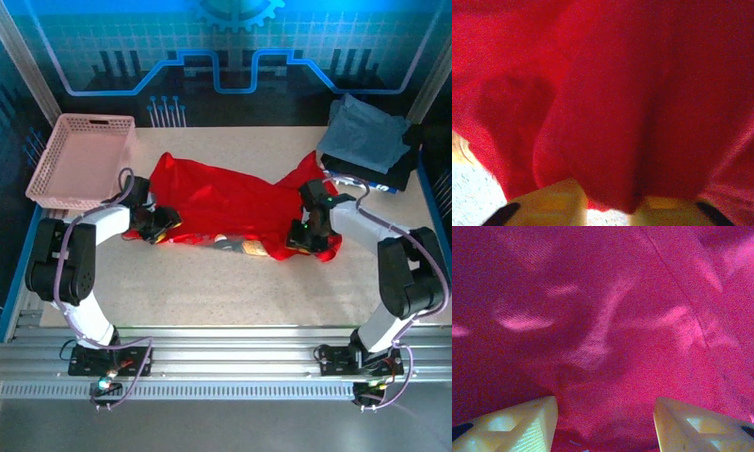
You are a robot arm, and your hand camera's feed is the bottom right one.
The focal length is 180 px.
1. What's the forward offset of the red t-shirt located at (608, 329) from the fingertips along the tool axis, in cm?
1.9 cm
